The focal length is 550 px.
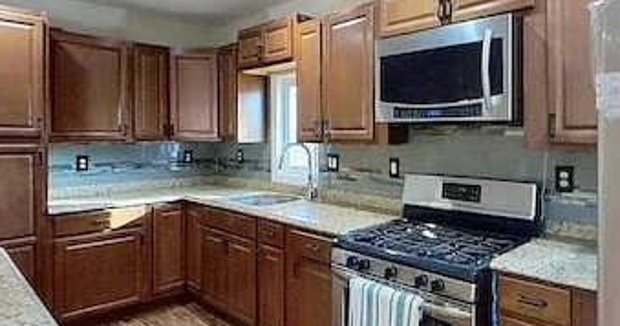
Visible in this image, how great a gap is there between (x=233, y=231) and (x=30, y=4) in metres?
2.24

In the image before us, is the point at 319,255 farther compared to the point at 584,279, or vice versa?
the point at 319,255

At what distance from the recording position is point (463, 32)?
240 cm

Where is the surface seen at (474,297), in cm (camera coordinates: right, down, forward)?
(61, 49, 192)

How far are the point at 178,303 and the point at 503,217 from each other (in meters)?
2.79

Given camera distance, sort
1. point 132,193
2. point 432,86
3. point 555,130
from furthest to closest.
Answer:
point 132,193 → point 432,86 → point 555,130

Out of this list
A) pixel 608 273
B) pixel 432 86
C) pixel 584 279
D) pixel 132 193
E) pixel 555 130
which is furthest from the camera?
pixel 132 193

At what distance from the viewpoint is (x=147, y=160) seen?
4.81m

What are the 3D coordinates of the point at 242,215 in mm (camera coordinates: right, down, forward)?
(-425, 343, 3547)

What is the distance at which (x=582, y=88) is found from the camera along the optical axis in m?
2.01

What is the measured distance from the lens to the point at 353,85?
3095mm

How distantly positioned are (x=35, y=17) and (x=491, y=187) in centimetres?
293

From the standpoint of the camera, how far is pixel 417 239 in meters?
2.45

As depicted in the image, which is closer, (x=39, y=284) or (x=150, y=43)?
(x=39, y=284)

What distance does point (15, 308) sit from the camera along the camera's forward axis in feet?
4.40

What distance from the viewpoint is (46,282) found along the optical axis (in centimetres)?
361

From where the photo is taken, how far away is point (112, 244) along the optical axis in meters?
3.90

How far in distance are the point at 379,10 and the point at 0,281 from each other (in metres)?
2.08

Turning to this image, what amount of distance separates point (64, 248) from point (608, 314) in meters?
3.32

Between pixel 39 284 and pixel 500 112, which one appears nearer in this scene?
pixel 500 112

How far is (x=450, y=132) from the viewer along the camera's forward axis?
9.46 feet

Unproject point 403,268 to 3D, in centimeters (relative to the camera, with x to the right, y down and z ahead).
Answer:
(38, 43, 218)

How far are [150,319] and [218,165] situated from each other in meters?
1.66
